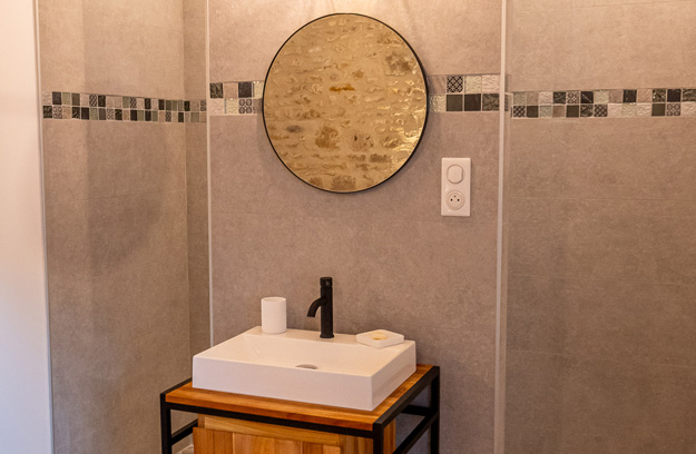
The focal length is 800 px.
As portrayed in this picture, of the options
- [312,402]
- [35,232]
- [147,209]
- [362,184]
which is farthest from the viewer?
[147,209]

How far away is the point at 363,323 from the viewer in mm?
2485

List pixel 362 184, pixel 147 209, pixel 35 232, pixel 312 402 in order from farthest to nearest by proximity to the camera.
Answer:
pixel 147 209, pixel 35 232, pixel 362 184, pixel 312 402

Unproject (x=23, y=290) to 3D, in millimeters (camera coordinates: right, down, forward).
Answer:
(-1151, 227, 2822)

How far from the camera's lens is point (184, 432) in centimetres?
226

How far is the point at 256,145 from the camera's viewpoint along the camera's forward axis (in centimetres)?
255

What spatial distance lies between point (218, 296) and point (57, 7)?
1.23 m

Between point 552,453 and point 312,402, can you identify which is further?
point 552,453

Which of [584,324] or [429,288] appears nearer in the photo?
[429,288]

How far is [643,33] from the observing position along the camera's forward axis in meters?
2.93

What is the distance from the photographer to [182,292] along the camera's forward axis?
145 inches

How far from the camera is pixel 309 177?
247 centimetres

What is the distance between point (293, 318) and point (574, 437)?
4.39ft

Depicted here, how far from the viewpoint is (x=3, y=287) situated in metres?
2.74

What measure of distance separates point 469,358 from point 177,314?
67.4 inches

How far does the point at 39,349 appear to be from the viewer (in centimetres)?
290

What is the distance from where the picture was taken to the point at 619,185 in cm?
301

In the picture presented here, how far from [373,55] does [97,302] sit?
61.0 inches

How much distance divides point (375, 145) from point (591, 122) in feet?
3.45

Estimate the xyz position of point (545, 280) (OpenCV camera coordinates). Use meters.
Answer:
(0.77, 0.21, 3.13)

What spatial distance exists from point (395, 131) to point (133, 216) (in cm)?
143

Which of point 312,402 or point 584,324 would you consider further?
point 584,324

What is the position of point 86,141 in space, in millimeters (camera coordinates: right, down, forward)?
(-993, -323, 3042)
